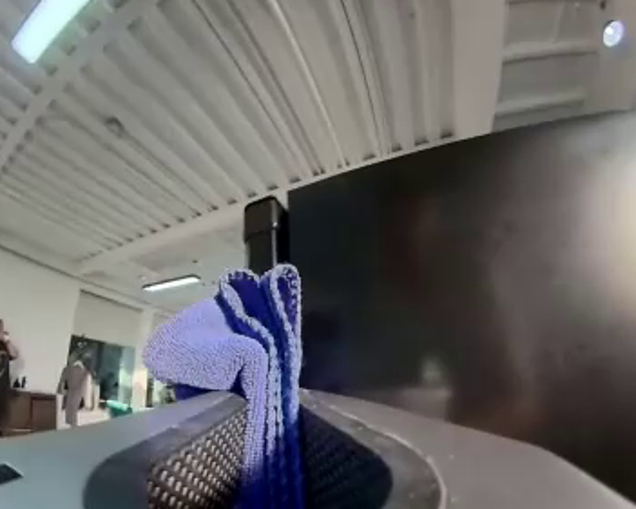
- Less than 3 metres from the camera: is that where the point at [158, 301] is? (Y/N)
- N
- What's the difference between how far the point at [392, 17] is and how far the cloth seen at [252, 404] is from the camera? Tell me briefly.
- Roughly 1.29 metres farther from the camera.
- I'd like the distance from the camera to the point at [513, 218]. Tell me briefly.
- 0.12 metres.
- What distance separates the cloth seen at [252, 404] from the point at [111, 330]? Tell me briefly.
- That's roughly 5.60 metres.
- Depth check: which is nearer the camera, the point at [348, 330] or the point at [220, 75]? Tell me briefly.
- The point at [348, 330] is the nearer one.
